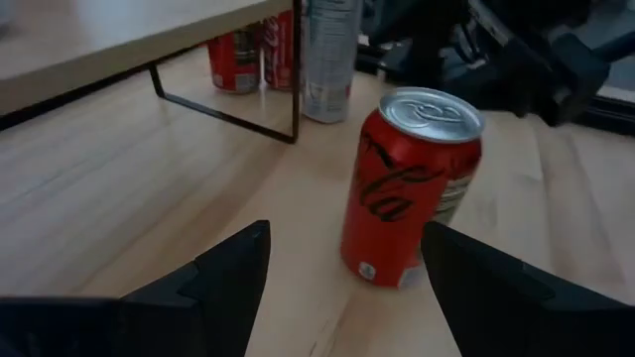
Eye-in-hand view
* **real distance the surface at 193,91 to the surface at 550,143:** 17.8in
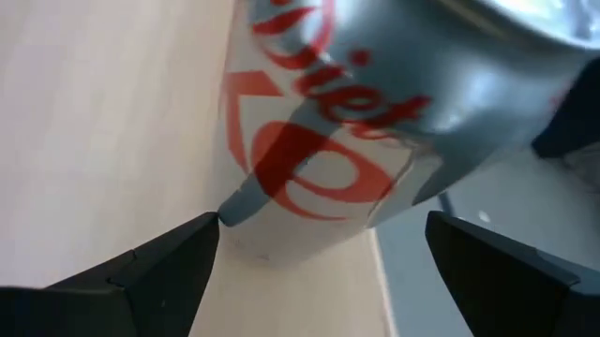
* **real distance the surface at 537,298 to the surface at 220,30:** 7.8in
